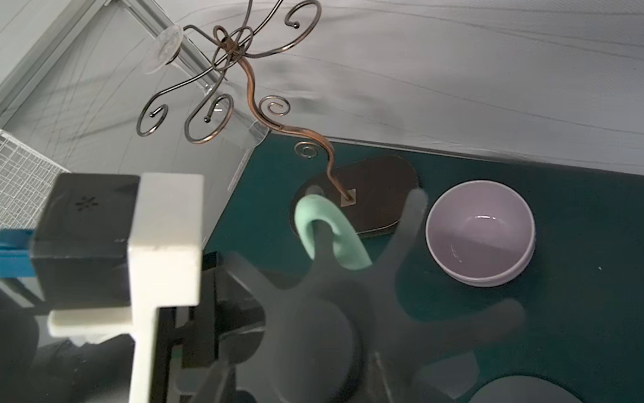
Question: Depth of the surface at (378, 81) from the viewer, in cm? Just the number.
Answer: 55.3

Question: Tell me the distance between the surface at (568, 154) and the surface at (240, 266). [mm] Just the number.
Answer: 490

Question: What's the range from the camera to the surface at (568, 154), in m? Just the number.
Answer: 0.523

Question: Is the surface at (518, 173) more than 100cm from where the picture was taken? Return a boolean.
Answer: false

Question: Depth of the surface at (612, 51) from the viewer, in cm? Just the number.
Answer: 38.4

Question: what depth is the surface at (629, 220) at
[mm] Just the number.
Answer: 471

